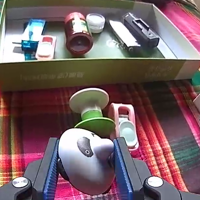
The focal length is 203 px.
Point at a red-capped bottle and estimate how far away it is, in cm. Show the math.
Position in the image: (77, 32)
Endpoints: (65, 35), (91, 32)
Span in pixels = √((91 − 65)² + (35 − 32)²) = 26 px
Physical span ≈ 2.9 cm
Depth = focal length × physical span / span in pixels = 203 × 2.9 / 26 = 22.6 cm
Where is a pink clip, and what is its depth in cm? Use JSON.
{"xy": [126, 125], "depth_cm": 15.8}
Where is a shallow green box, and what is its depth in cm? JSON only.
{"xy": [98, 73], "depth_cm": 19.8}
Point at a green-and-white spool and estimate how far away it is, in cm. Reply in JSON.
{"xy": [90, 108], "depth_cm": 16.3}
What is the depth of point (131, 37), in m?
0.27
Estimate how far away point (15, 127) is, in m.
0.16
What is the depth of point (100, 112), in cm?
16.1
